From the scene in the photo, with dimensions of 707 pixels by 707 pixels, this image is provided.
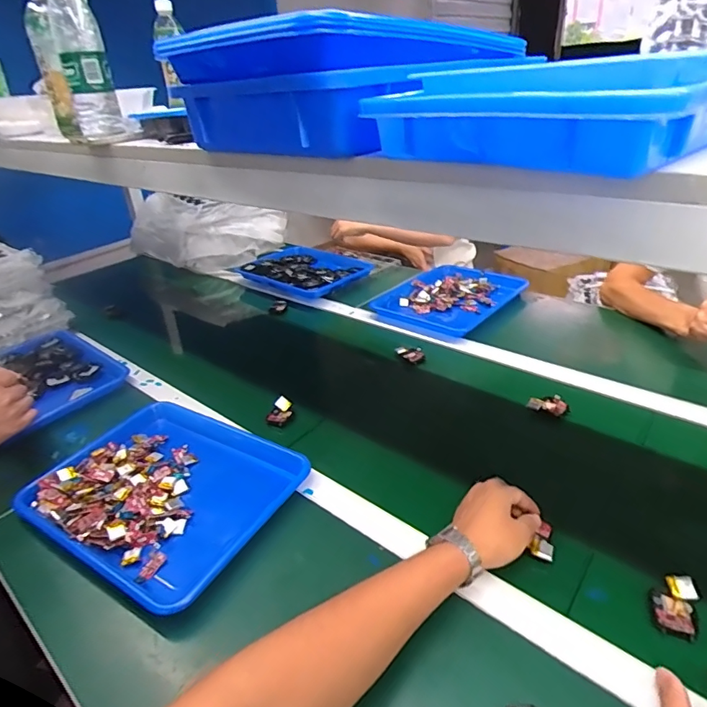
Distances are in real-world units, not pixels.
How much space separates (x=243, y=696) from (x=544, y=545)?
34.4cm

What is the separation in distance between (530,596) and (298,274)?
899mm

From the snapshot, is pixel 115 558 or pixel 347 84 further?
pixel 115 558

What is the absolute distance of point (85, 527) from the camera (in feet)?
1.874

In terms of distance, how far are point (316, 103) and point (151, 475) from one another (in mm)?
514

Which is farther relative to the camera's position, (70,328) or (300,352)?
(300,352)

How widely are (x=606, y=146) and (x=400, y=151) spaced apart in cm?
14.8

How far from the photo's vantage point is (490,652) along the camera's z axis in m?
0.431

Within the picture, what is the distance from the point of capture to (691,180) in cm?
26.3

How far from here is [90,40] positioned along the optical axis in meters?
0.758

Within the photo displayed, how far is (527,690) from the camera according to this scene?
0.409 metres

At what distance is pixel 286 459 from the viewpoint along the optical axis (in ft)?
2.095

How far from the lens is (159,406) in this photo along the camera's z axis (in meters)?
0.779

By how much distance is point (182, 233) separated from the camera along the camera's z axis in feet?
4.236

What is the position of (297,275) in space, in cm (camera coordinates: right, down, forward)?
(-14.0, -19.7, 120.2)

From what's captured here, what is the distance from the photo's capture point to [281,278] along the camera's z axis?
3.932 feet

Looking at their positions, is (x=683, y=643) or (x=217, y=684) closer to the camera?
(x=217, y=684)

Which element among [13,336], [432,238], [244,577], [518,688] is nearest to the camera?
[518,688]

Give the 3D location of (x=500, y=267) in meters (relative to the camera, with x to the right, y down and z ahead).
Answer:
(0.734, -0.429, 2.379)

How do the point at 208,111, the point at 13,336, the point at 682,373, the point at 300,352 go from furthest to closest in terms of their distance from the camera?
the point at 300,352
the point at 13,336
the point at 682,373
the point at 208,111

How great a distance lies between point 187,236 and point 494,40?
102.5 centimetres

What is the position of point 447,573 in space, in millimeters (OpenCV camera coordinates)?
(88, 206, 454)

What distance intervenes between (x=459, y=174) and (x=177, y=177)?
0.456 meters
